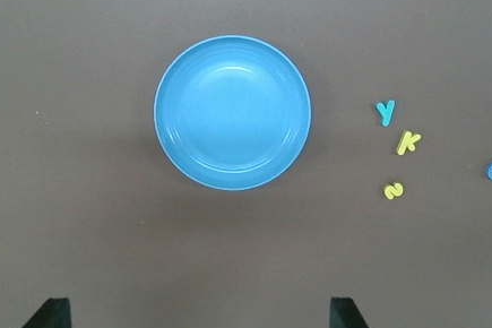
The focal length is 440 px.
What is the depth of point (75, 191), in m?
0.60
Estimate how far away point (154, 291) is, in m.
0.63
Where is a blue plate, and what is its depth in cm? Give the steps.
Location: (232, 109)
Endpoints: (154, 112), (310, 112)
Size in pixels = 310 - 154 = 156 px
Actual size: about 19.7 cm
Distance = focal length * actual size / size in pixels = 440 * 19.7 / 156 = 55.6 cm
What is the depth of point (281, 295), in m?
0.64
